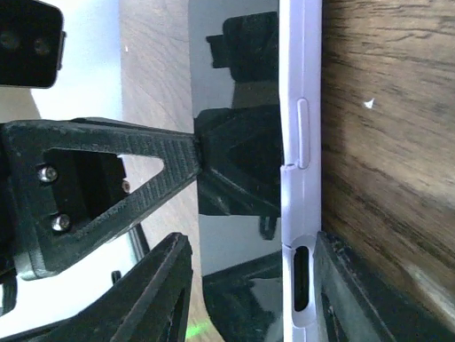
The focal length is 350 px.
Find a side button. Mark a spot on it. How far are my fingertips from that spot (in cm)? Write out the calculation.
Where the fingertips would meet: at (252, 253), depth ≈ 9.5 cm
Side button: at (302, 102), depth ≈ 8.8 cm
Ahead = object depth - fingertip depth = 8.8 - 9.5 = -0.7 cm
Right of the fingertips ≈ 1.3 cm
Down from the fingertips ≈ -4.1 cm
Distance = sqrt(ahead^2 + right^2 + down^2) = sqrt((-0.7)^2 + 1.3^2 + (-4.1)^2) = 4.4 cm
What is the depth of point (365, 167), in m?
0.09
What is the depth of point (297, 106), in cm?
8.8
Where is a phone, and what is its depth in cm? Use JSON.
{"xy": [254, 9], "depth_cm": 9.9}
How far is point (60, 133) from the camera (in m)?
0.14
